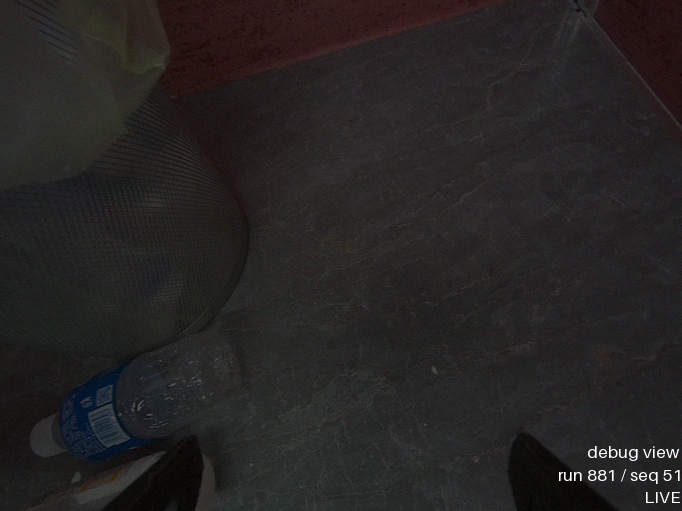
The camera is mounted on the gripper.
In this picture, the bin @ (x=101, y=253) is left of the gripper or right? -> Left
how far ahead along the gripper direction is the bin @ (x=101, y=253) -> Roughly 13.5cm
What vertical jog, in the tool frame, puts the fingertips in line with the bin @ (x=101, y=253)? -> 0.3cm up
